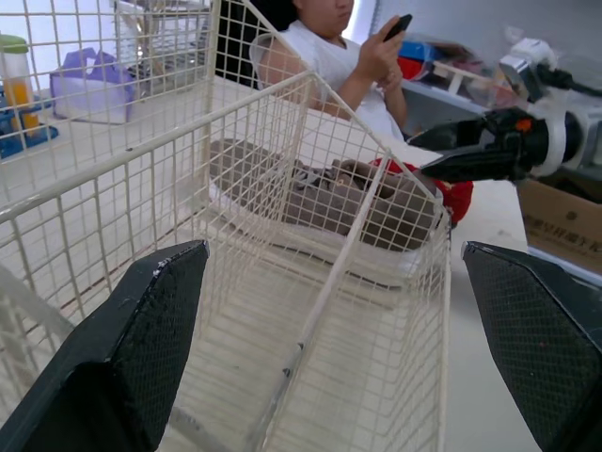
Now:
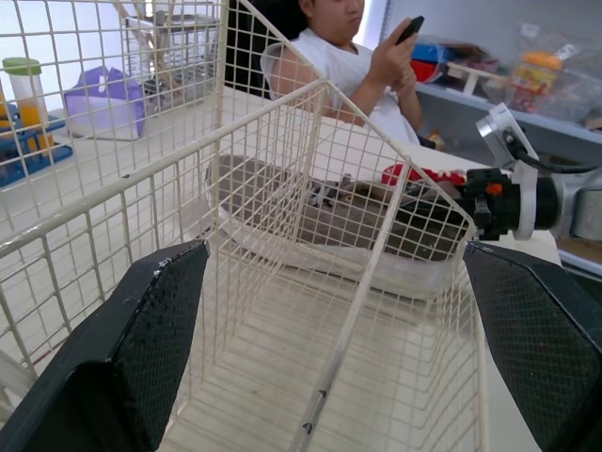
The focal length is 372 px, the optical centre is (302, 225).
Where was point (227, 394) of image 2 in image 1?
[210, 366]
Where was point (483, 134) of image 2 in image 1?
moved
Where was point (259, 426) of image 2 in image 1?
[240, 396]
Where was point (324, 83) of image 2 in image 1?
[310, 75]
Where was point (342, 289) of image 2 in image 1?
[322, 273]
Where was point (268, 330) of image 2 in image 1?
[251, 309]
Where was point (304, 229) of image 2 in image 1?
[288, 215]
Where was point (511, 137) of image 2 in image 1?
moved
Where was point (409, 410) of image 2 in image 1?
[381, 384]
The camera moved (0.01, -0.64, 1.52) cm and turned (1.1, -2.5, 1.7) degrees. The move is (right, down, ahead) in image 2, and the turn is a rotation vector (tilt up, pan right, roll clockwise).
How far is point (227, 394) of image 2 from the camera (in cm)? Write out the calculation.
Match in image 1: (210, 366)
Lens distortion: small
Corrected for the turn = (210, 366) rotated by (-1.1, 2.5, -1.7) degrees = (231, 375)
Disparity in y = 375 - 394 = -19 px
Pixels from centre = 375 - 225 = 150 px
Depth = (focal length · move down - pixels from centre · move ahead) / disparity = (372 · (-0.64) - 150 · 1.52) / (-19) = (-238.08 - 228) / (-19) = -466.08 / (-19) = 24.5 cm
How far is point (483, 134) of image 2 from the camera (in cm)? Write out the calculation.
Match in image 1: it moved, so can't triangulate
Depth by eye ≈ 31.5 cm
